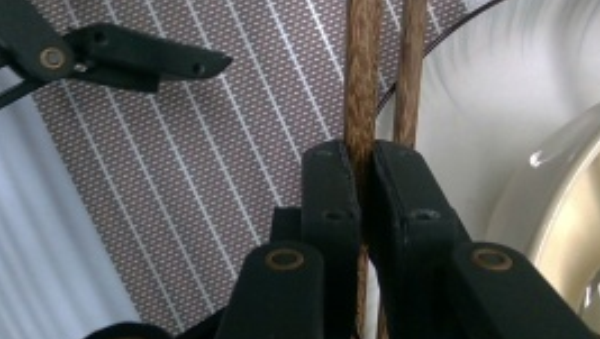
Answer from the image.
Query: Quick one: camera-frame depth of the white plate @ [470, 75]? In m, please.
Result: 0.156
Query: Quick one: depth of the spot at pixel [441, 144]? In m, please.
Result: 0.165
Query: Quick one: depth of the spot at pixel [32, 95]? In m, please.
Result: 0.172
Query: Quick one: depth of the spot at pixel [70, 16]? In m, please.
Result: 0.170
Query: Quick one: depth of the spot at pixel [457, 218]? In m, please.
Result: 0.080
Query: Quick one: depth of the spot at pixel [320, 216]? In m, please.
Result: 0.077
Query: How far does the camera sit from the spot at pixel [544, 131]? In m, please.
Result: 0.167
